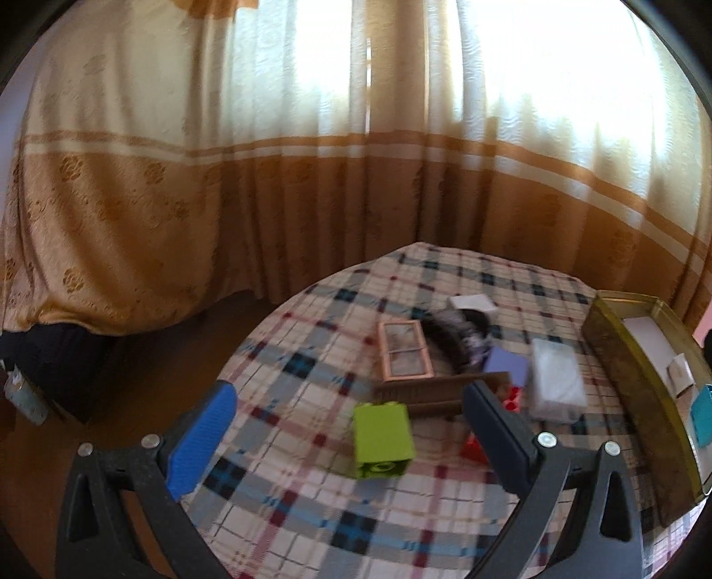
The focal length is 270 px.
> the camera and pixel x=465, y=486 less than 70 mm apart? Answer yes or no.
No.
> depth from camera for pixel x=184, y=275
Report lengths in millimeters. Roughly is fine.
906 mm.
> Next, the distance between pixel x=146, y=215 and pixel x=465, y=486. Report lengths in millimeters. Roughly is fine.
1012 mm.
